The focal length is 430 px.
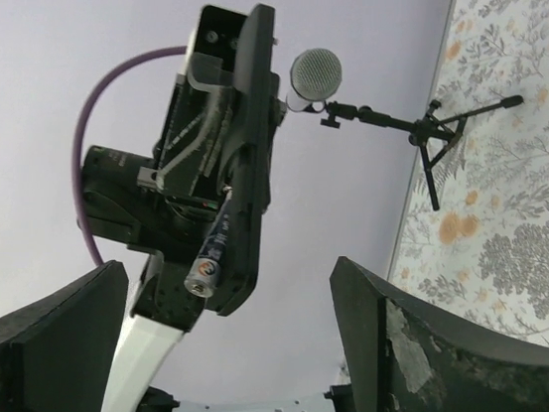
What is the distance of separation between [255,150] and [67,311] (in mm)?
91

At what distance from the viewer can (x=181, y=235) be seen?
0.342m

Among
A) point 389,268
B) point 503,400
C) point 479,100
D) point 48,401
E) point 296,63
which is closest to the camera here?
point 503,400

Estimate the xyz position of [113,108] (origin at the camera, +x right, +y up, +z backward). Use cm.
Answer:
(-28.5, 17.2, -73.8)

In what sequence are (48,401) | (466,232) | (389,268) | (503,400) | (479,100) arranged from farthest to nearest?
(389,268)
(479,100)
(466,232)
(48,401)
(503,400)

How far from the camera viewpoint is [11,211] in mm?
711

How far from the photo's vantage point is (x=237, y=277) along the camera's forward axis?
0.442 feet

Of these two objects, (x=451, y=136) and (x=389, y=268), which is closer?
(x=451, y=136)

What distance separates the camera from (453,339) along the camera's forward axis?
0.082 m

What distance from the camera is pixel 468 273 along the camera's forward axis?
580 millimetres

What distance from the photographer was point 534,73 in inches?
21.64

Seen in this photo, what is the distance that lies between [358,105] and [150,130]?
1.288 feet

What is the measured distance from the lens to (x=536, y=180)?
50.9cm

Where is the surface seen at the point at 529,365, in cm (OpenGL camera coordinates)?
(3.3, -2.1, -5.8)

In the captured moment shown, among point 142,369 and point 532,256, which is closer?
point 142,369

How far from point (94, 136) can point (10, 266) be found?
0.907ft

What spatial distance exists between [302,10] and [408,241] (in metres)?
0.458

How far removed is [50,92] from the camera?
71.6 centimetres

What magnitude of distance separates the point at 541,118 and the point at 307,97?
30.3 cm

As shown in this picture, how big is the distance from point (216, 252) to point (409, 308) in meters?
0.068

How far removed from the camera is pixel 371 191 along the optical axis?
0.851 m

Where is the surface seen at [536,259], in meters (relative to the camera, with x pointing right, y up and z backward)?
(0.278, -0.058, -0.484)

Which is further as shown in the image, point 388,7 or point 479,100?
point 388,7
